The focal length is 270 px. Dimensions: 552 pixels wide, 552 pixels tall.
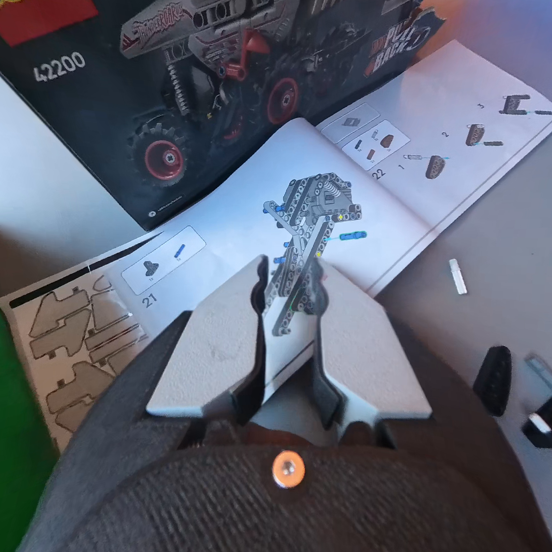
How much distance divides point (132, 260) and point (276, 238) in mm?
96

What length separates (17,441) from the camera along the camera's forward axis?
0.416 ft

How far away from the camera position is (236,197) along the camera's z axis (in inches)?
7.36

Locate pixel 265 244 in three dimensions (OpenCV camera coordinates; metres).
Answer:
(-0.006, -0.020, 0.173)

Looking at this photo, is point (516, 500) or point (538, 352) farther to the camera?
point (538, 352)

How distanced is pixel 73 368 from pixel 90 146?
0.394 feet

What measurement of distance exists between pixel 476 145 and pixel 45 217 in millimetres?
328

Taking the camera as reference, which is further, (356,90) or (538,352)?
(356,90)

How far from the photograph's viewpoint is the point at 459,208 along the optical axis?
18.7 centimetres

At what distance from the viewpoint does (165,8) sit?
0.350 ft

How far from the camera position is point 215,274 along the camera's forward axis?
6.86 inches

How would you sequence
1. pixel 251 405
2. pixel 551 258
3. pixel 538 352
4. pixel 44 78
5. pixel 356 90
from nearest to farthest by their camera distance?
pixel 251 405 < pixel 44 78 < pixel 538 352 < pixel 551 258 < pixel 356 90

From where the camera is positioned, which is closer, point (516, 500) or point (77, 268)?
point (516, 500)

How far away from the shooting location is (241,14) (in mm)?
124

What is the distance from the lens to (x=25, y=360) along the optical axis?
0.526 ft

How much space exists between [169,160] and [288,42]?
0.298ft

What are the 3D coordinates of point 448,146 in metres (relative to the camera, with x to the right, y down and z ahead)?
(0.140, -0.105, 0.210)

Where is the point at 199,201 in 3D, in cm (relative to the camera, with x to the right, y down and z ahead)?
(-5.4, -5.3, 19.6)

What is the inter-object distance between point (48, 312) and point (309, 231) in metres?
0.167

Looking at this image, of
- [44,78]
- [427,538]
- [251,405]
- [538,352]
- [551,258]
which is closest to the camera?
[427,538]

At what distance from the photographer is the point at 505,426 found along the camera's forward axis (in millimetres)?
141

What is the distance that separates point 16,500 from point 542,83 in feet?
1.499

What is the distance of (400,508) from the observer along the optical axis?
0.140 feet
